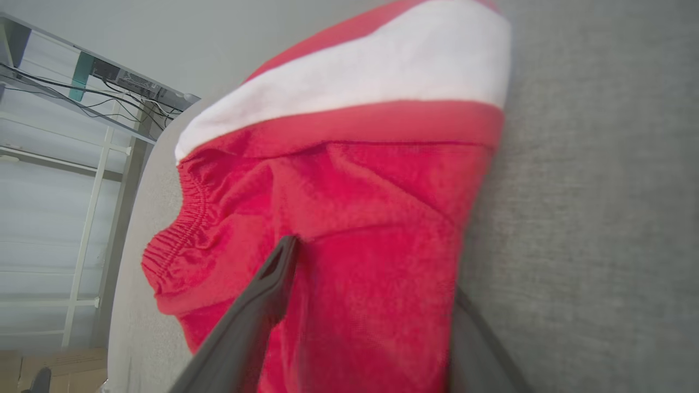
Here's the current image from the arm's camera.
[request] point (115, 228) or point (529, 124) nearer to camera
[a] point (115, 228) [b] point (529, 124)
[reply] b
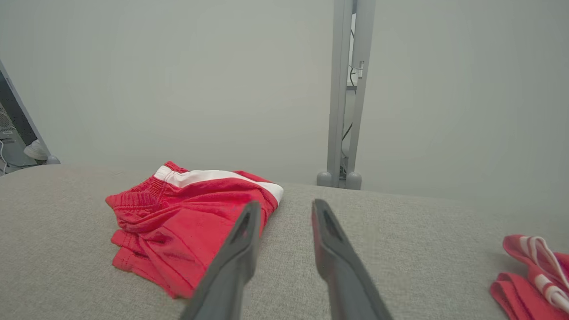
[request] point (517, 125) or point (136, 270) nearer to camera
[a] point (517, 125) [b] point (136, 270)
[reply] b
